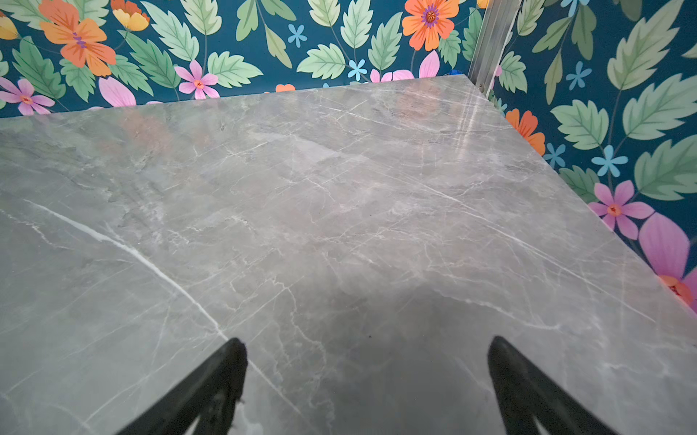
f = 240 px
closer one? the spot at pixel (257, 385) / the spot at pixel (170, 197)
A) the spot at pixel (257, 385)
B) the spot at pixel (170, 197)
A) the spot at pixel (257, 385)

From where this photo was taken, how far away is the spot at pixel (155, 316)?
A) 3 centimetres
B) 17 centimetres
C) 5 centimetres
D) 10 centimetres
B) 17 centimetres

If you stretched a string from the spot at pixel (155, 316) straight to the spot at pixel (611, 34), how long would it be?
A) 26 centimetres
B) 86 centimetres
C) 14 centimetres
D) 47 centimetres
D) 47 centimetres

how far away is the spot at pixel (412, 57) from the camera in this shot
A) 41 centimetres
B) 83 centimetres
A) 41 centimetres

